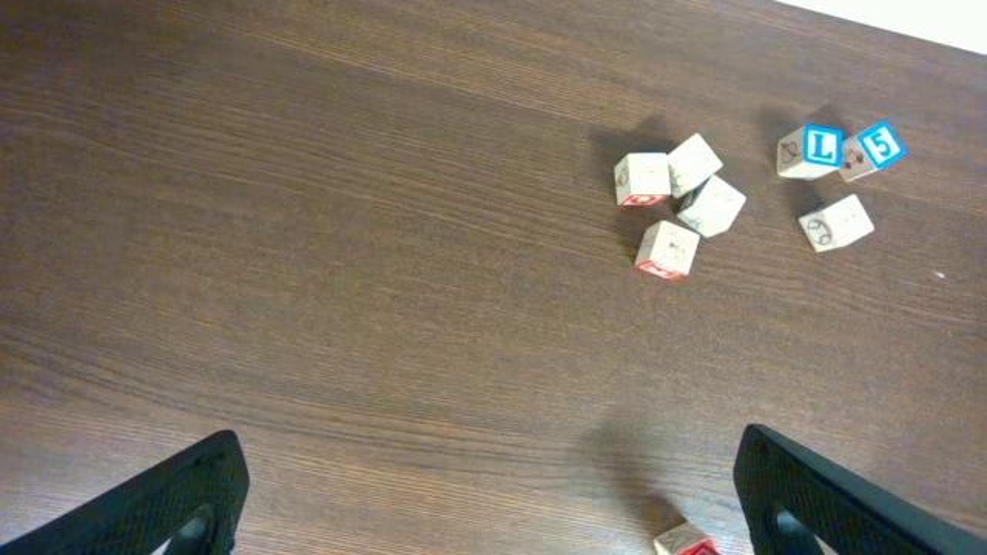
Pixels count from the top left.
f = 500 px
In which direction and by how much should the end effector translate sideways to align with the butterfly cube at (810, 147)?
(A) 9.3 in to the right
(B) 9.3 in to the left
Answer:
A
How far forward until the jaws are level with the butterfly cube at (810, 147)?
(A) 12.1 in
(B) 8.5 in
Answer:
A
